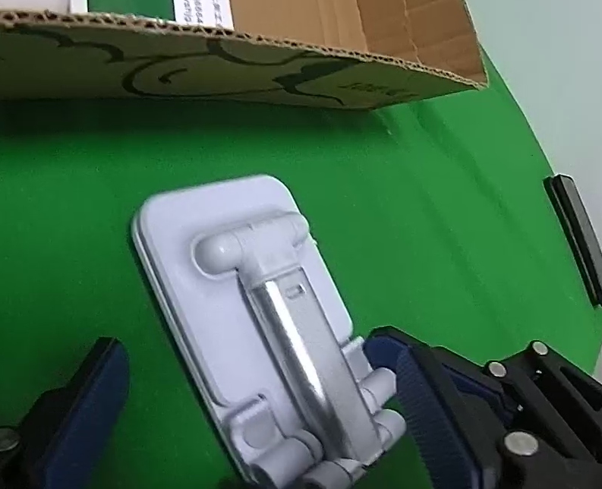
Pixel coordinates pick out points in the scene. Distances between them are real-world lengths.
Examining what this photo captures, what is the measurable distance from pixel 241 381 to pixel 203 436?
0.070 feet

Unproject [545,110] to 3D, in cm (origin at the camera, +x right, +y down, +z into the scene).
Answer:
(34.0, -17.8, 56.6)

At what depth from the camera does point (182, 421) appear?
13.2 cm

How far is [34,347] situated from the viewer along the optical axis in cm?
11.0

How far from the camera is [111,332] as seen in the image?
5.01 inches

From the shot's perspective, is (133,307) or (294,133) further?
(294,133)

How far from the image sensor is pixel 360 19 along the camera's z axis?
251 millimetres

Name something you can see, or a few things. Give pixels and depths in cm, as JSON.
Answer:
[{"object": "dark bar", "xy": [578, 240], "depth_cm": 47.9}]

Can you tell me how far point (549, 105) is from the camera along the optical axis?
0.561m

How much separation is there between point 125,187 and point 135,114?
3.1cm

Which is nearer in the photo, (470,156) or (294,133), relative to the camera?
(294,133)

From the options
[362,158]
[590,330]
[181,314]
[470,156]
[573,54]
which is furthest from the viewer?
[573,54]

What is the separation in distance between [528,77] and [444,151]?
1.209ft

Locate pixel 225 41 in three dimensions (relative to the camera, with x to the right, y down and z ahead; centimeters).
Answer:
(-1.9, -5.2, 11.2)

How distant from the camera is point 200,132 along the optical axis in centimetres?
17.6

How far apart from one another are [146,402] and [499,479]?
0.098m

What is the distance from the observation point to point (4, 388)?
0.101 m

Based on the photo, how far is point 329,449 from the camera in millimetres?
144
